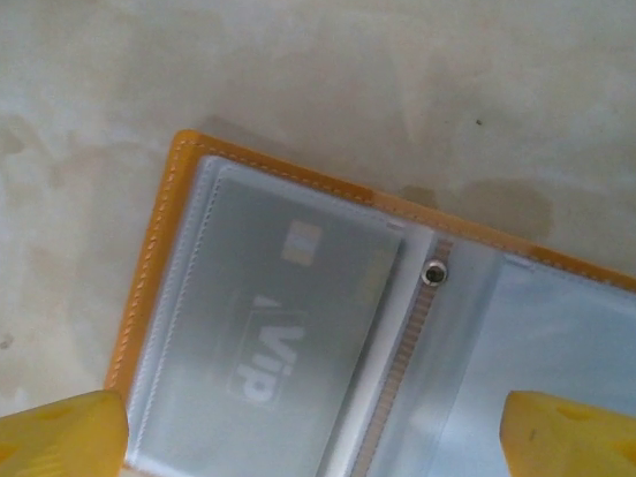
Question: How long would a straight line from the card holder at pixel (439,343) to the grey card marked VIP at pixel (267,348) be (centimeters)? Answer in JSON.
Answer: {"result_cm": 4.6}

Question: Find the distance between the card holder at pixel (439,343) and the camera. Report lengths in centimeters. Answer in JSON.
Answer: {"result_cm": 11.8}

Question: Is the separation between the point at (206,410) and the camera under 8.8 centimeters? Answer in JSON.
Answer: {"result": false}

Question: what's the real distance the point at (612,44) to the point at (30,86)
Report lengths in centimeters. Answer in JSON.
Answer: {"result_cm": 17.0}

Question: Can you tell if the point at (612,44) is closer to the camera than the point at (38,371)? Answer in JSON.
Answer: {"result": true}

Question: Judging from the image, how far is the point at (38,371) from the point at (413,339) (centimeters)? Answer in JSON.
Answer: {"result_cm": 12.3}

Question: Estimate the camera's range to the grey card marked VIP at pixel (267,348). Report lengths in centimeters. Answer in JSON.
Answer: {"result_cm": 12.5}

